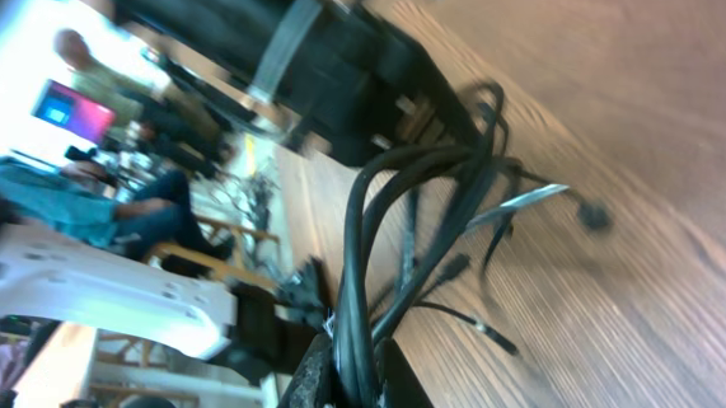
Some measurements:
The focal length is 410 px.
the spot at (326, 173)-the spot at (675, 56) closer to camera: the spot at (675, 56)
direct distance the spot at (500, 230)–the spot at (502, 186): 52 millimetres
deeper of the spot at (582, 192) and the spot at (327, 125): the spot at (582, 192)
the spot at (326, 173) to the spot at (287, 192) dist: 114 millimetres
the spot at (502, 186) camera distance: 447 millimetres
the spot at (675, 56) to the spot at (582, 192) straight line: 148 millimetres
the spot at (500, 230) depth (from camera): 428 millimetres
